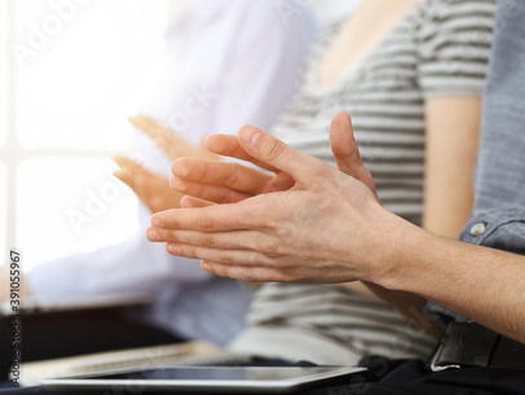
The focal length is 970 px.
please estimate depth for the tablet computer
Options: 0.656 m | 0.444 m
0.656 m
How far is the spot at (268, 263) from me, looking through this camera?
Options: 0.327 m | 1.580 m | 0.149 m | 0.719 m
0.719 m
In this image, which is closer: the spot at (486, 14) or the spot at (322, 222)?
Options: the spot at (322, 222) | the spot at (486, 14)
the spot at (322, 222)
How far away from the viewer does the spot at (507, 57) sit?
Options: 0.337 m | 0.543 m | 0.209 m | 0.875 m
0.875 m
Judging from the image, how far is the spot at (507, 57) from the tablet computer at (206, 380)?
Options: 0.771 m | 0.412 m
0.412 m
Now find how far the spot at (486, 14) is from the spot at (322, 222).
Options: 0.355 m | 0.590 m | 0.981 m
0.355 m
